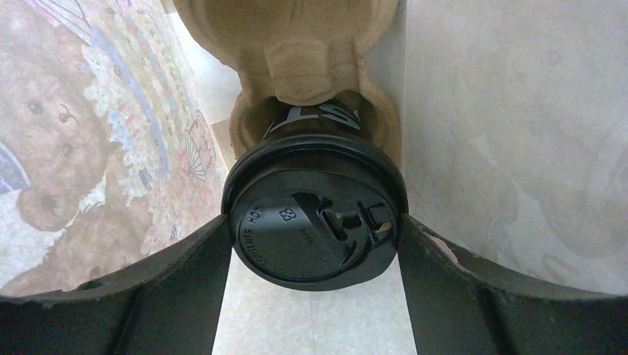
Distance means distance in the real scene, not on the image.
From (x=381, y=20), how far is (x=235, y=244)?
0.433 ft

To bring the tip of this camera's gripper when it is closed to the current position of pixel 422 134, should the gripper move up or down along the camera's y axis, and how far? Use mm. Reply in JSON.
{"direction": "up", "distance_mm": 46}

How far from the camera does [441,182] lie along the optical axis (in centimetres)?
20.7

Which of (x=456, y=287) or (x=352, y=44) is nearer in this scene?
(x=456, y=287)

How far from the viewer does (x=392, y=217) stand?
0.445ft

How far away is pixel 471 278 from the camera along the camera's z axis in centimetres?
7.5

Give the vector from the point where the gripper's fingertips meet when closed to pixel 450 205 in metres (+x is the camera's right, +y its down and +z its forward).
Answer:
(0.089, 0.000, 0.062)

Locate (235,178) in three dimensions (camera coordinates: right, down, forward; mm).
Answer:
(-35, 0, 135)

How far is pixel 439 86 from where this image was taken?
0.174m

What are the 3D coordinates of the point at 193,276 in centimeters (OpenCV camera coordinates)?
(-3.8, 3.0, 9.7)

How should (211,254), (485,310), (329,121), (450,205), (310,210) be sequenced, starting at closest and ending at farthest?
(485,310), (211,254), (310,210), (329,121), (450,205)

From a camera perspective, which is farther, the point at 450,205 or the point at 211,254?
the point at 450,205

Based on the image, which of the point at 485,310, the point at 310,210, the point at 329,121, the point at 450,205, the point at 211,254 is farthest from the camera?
the point at 450,205

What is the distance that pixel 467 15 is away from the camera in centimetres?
14.6

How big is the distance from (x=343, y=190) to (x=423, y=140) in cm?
9.5

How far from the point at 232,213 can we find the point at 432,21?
0.439ft

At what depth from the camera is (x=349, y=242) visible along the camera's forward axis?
0.464ft

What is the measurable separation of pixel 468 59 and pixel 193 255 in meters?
0.150

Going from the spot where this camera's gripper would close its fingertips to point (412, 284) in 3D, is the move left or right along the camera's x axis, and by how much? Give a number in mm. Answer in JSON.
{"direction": "right", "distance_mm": 37}

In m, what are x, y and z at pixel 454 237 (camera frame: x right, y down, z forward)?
(0.095, 0.041, 0.223)

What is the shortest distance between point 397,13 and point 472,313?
5.98 inches

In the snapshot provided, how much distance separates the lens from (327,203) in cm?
13.4

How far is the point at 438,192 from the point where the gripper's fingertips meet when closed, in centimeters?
10.4

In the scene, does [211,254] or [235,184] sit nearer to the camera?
[211,254]

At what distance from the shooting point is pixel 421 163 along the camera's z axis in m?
0.212

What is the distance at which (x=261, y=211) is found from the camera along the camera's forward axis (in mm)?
135
